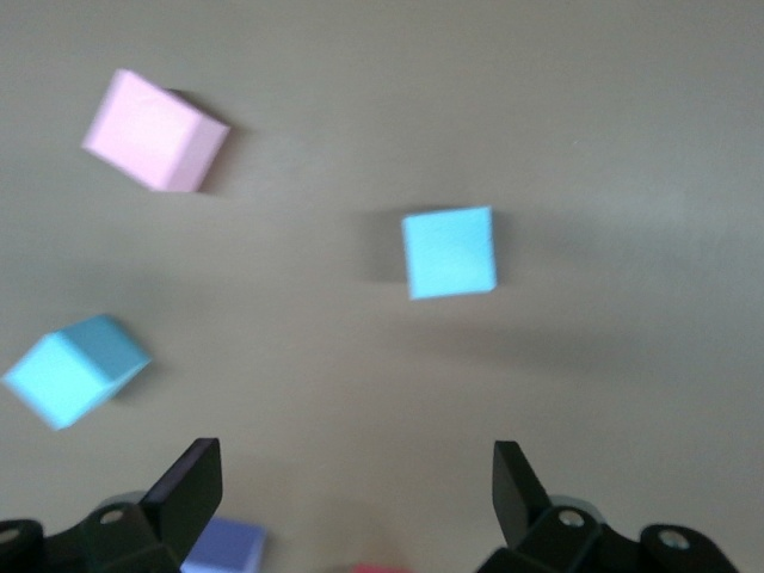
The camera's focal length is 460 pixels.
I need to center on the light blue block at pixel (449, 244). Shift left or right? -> right
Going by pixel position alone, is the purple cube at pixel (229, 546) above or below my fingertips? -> below
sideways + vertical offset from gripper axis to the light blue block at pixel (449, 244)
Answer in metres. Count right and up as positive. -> (0.055, 0.081)
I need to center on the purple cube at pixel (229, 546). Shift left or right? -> left
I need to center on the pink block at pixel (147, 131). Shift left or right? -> left
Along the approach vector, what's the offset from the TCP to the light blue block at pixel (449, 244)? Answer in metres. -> 0.174
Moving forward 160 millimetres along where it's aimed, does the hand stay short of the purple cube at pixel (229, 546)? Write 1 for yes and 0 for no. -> 1
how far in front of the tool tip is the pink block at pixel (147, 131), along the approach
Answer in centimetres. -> 17.6
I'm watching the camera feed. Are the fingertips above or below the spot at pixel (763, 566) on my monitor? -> above
